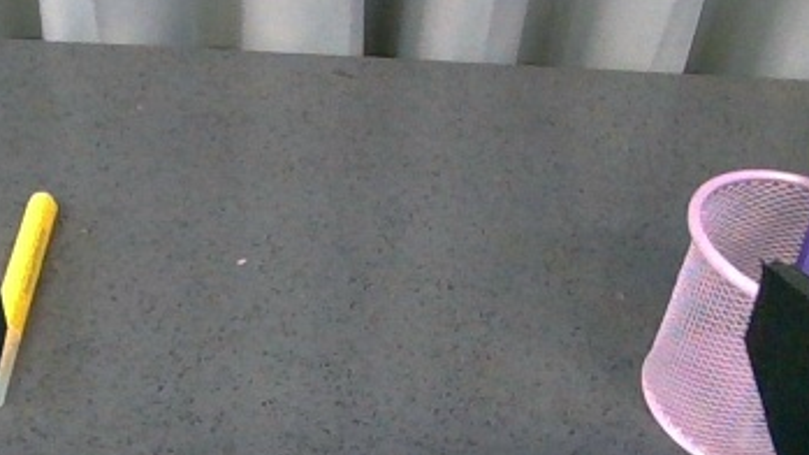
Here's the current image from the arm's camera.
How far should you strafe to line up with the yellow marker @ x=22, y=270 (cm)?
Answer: 13.4 centimeters to the left
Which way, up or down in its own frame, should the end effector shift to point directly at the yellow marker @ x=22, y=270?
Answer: down
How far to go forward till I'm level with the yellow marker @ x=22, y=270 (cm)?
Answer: about 26.9 centimeters
